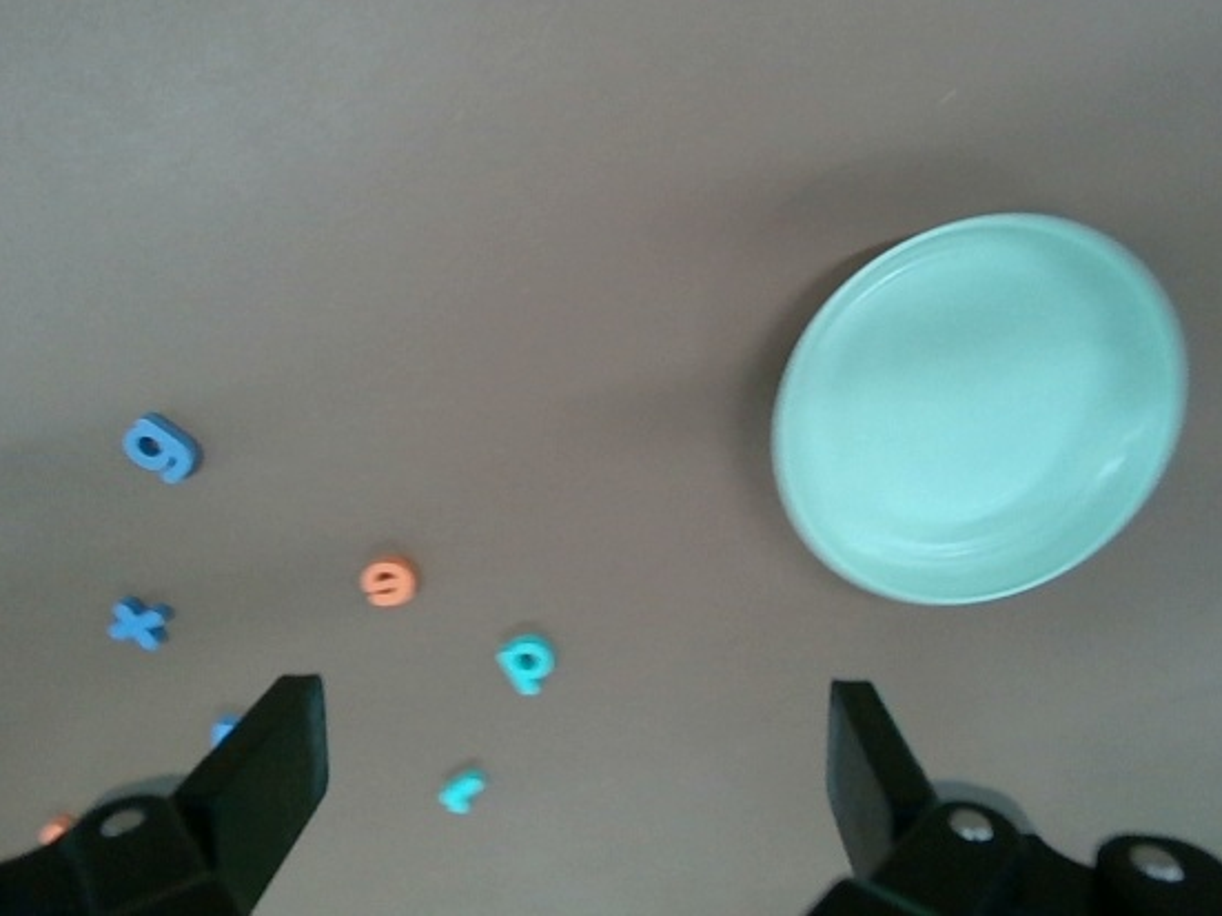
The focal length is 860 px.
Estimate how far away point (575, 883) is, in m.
0.529
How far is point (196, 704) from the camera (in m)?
0.475
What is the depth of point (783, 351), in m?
0.422
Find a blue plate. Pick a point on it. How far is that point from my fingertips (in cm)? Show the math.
Where the fingertips would meet: pixel (585, 699), depth ~ 16.4 cm
Blue plate: pixel (979, 411), depth ~ 43.3 cm
Ahead = object depth - fingertip depth = 43.3 - 16.4 = 26.9 cm
Right of the fingertips ~ 18.1 cm
Down from the fingertips ~ -4.7 cm
Straight-line distance = sqrt(ahead**2 + right**2 + down**2) = sqrt(26.9**2 + 18.1**2 + (-4.7)**2) = 32.8 cm
